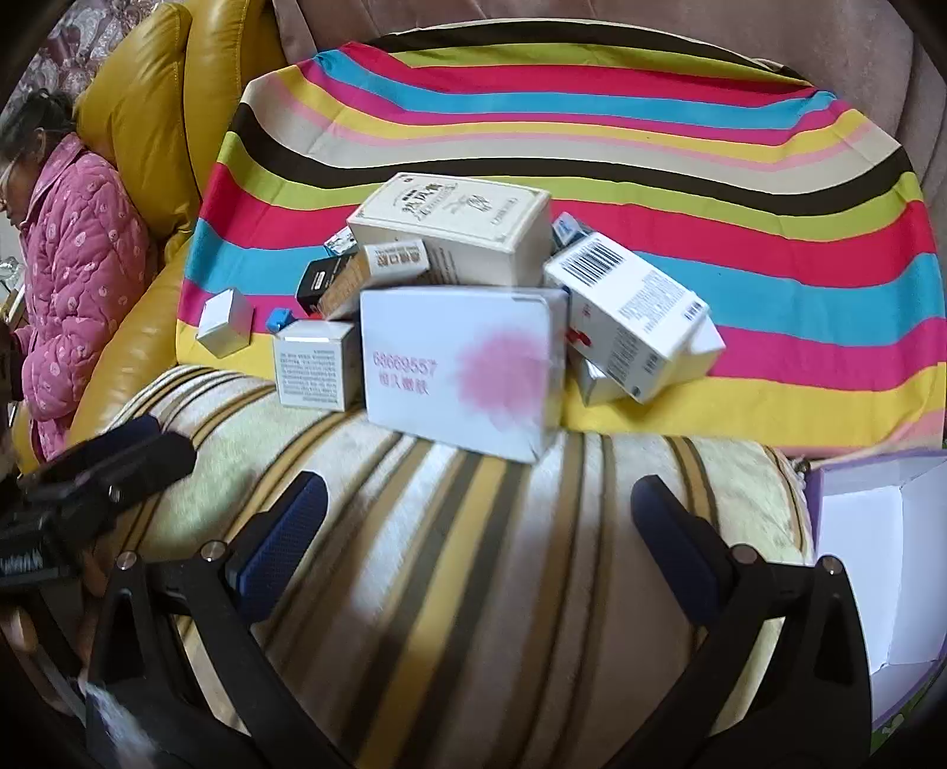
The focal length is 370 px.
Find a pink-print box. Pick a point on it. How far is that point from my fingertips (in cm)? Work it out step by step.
Where the fingertips would meet: at (482, 469), depth ≈ 12.9 cm
Pink-print box: at (465, 367), depth ≈ 14.1 cm
Forward = object depth - fingertip depth = 14.1 - 12.9 = 1.2 cm
Right of the fingertips ≈ -0.6 cm
Down from the fingertips ≈ -3.7 cm
Distance = sqrt(forward^2 + right^2 + down^2) = sqrt(1.2^2 + (-0.6)^2 + (-3.7)^2) = 3.9 cm
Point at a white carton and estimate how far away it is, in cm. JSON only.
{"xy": [485, 233], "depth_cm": 14.8}
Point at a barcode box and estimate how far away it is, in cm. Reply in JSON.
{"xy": [633, 319], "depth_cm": 12.9}
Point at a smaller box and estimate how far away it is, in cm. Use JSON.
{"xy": [225, 324], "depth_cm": 24.4}
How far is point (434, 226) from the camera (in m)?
0.156
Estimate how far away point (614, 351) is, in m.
0.144
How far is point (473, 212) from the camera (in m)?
0.157
